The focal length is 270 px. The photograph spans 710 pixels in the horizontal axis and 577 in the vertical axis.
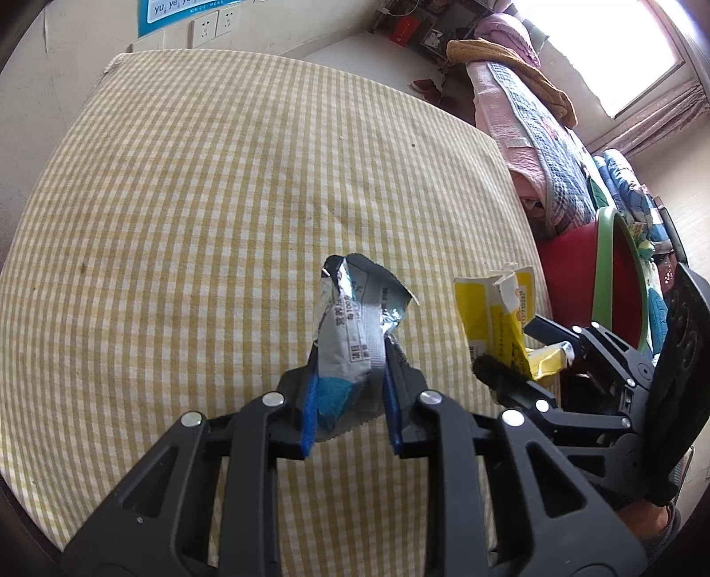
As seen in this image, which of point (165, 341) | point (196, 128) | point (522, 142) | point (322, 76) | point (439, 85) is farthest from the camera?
point (439, 85)

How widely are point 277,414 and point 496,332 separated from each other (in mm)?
113

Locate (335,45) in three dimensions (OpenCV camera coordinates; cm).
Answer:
(-10.4, -133.8, 114.6)

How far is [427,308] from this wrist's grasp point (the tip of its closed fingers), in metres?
0.085

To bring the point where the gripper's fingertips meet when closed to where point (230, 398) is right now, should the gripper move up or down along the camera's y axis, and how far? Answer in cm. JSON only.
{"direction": "down", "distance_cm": 2.8}

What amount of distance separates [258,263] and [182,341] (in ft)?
0.211

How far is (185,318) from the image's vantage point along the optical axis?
0.127m

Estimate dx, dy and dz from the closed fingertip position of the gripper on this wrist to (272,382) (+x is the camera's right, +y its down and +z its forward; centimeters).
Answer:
(-4.3, 2.2, 0.6)

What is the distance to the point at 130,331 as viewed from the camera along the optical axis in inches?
4.35

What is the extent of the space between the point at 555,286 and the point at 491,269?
129mm

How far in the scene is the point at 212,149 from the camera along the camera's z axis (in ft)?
0.541

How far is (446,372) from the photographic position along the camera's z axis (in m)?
0.182

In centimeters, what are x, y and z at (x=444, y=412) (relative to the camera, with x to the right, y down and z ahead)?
(2.7, 3.9, 7.0)

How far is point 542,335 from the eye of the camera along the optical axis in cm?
16.0

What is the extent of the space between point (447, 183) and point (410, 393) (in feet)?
0.770

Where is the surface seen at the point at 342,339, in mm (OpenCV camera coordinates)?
(-4, 22, 97)

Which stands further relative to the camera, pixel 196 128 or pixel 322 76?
pixel 322 76

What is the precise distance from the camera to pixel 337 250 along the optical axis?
17.9 cm

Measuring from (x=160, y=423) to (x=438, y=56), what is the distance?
97.48 inches

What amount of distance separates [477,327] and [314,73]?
0.299 meters

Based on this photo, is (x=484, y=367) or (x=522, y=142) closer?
(x=484, y=367)

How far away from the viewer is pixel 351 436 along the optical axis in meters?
0.142

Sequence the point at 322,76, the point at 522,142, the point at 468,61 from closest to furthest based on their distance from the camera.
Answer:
the point at 322,76
the point at 522,142
the point at 468,61

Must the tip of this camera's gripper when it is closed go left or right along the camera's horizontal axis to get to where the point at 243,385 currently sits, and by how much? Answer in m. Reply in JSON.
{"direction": "left", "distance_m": 0.058}

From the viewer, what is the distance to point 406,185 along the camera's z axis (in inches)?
9.01

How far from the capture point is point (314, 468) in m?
0.127

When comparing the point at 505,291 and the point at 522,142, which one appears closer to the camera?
the point at 505,291
